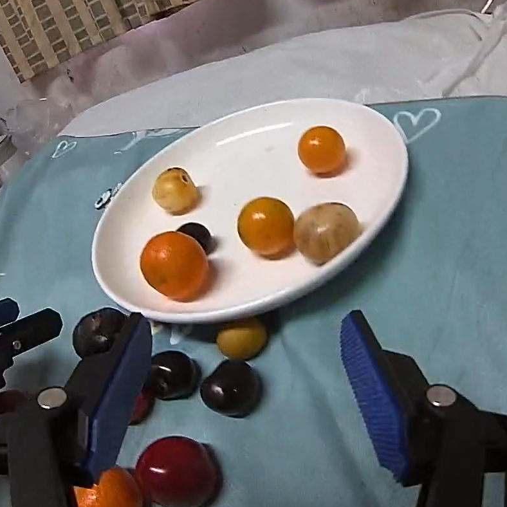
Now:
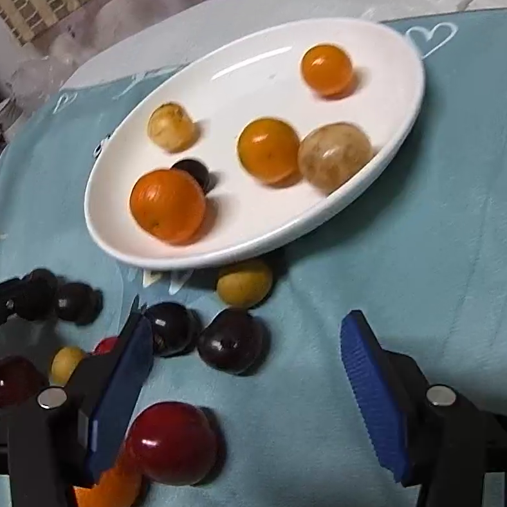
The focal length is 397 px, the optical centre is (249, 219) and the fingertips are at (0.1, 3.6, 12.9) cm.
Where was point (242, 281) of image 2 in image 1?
[240, 336]
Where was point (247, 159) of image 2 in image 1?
[246, 233]
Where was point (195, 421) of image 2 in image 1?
[196, 453]
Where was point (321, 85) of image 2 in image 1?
[315, 163]
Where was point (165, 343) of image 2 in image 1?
[168, 387]
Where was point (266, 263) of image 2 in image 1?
[261, 322]
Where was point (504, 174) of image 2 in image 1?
[473, 251]
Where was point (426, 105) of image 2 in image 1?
[408, 187]
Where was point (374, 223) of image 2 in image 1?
[357, 291]
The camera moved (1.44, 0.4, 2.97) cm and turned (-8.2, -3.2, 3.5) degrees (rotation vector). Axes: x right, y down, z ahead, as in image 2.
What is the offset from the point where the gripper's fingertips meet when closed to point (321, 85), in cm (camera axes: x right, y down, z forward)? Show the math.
Same point in image 1: (315, 163)
Lens distortion: too large to triangulate
Depth by eye: about 26.0 cm
Right of the camera: about 4.9 cm
Down from the camera: about -9.3 cm
From the fingertips = (right, down, depth) - fingertips = (4.9, -9.3, 26.0) - (0.1, 3.6, 12.9) = (4.8, -12.9, 13.1) cm
Would the fingertips close on that exact spot? no
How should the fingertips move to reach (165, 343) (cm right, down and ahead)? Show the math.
Same point in image 1: (168, 387)
Lens distortion: large, but it has little effect on this depth
Without the rotation = (168, 387) rotated by (8.2, 3.2, -3.5) degrees = (202, 326)
Disparity in x = 202 - 165 = 37 px
Pixels from centre = 202 - 249 = -47 px
Depth = (focal length * move right - pixels from centre * move ahead) / disparity = (397 * 1.44 - (-47) * 2.97) / 37 = (571.68 - (-139.59)) / 37 = 711.27 / 37 = 19.2 cm
Right of the camera: about -4.3 cm
Down from the camera: about 6.3 cm
From the fingertips = (right, down, depth) - fingertips = (-4.3, 6.3, 19.2) - (0.1, 3.6, 12.9) = (-4.4, 2.7, 6.3) cm
Would the fingertips close on that exact spot? no
